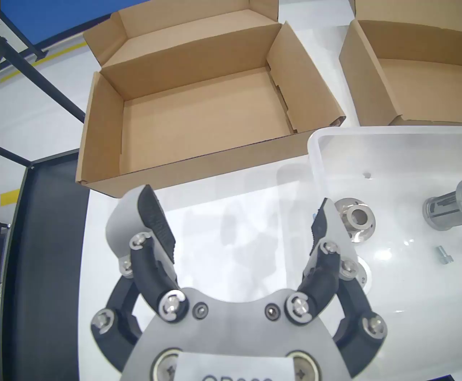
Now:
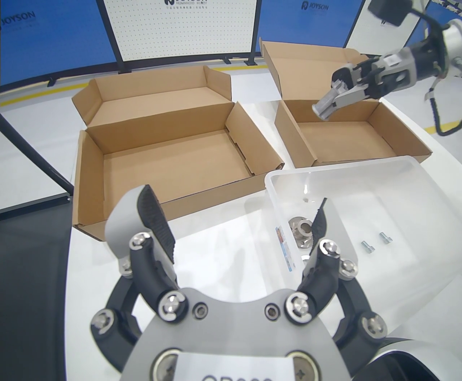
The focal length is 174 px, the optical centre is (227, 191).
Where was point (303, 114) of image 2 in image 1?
[390, 46]
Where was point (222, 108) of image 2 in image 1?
[263, 34]
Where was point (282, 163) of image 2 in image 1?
[342, 116]
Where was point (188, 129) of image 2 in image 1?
[218, 67]
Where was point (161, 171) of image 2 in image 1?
[182, 123]
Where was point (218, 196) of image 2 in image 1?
[243, 159]
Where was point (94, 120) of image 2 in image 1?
[111, 60]
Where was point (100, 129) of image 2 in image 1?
[115, 69]
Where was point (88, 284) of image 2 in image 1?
[103, 238]
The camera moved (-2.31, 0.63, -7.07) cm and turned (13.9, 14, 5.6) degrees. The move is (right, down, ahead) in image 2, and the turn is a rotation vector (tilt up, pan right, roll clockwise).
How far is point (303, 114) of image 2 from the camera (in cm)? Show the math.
In image 1: (390, 46)
Lens distortion: too large to triangulate
Estimated depth ≈ 46.9 cm
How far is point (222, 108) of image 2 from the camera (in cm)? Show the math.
In image 1: (263, 34)
Lens distortion: too large to triangulate
Estimated depth ≈ 40.9 cm
